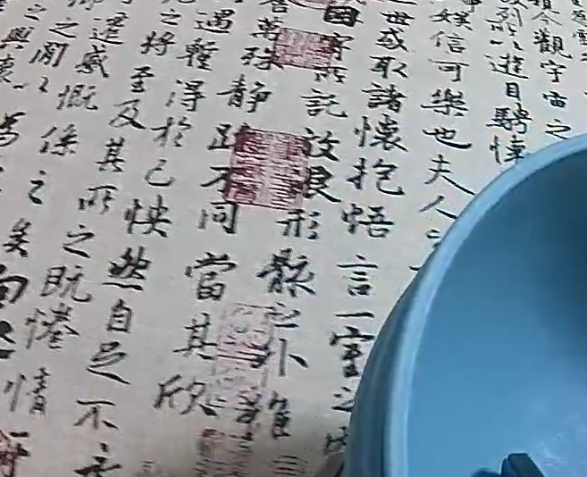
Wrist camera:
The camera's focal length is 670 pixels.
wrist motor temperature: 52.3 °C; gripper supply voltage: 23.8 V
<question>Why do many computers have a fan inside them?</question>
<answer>The fan moves air over the parts to carry away heat so they don't overheat.</answer>
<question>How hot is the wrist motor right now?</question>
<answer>The wrist motor is at 52.3 °C.</answer>
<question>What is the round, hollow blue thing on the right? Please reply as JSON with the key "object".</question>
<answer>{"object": "bowl"}</answer>
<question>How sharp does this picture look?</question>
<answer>Slightly soft and grainy</answer>
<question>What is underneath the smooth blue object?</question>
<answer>Underneath it is a pale surface covered in columns of brush-written Chinese characters and red seal marks.</answer>
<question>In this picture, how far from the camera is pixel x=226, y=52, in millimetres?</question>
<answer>Approx. 378 mm.</answer>
